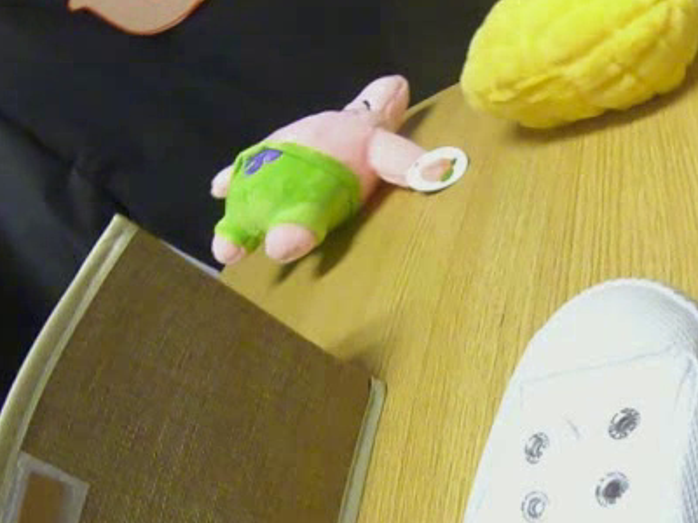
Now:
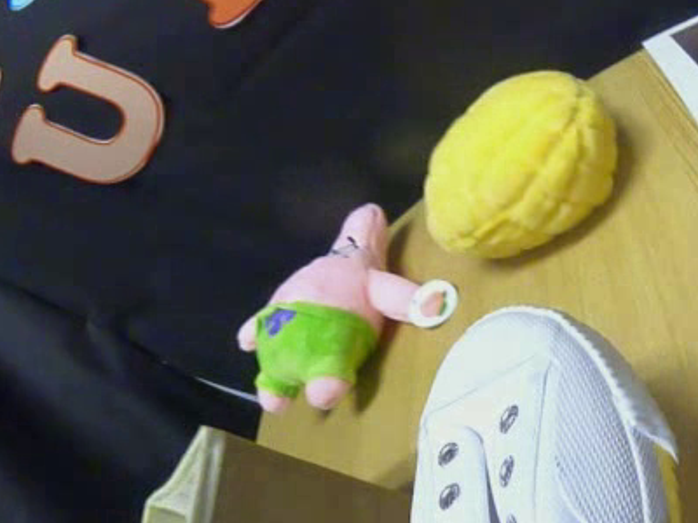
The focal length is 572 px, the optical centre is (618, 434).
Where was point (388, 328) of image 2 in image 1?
[379, 190]
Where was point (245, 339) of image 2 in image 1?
[219, 184]
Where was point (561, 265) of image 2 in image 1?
[603, 141]
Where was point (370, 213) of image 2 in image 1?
[395, 84]
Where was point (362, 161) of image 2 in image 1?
[402, 41]
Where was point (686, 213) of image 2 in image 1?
out of view
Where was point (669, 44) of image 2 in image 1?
out of view
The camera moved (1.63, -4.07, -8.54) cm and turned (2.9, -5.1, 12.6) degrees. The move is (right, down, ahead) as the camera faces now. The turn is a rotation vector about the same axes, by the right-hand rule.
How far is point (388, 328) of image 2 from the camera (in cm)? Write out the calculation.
Same point in image 1: (379, 190)
Lens distortion: too large to triangulate
Estimated depth ≈ 56.4 cm
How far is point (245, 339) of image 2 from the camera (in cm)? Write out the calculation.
Same point in image 1: (219, 184)
Lens distortion: too large to triangulate
Estimated depth ≈ 56.7 cm
